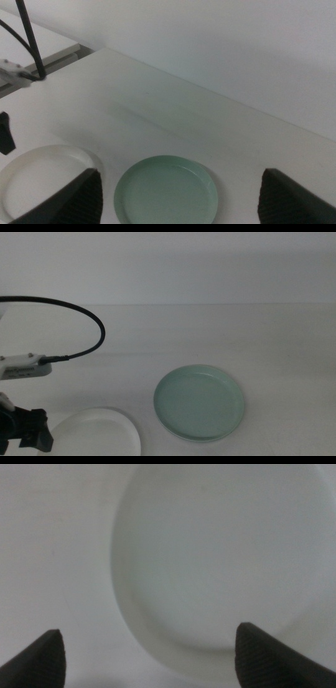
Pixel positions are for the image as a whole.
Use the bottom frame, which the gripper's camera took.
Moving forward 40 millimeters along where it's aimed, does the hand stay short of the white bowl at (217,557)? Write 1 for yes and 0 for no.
1
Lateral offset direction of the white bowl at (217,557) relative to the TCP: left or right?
right
